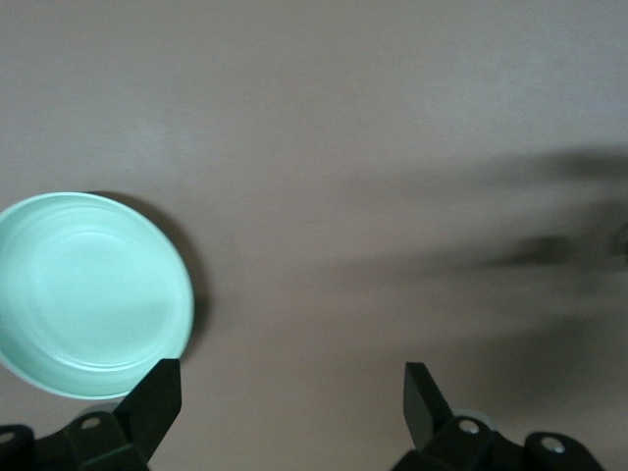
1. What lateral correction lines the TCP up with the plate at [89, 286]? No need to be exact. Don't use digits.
Left twenty-one centimetres.
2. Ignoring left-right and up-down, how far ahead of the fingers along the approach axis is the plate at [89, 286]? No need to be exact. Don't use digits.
Twenty centimetres.
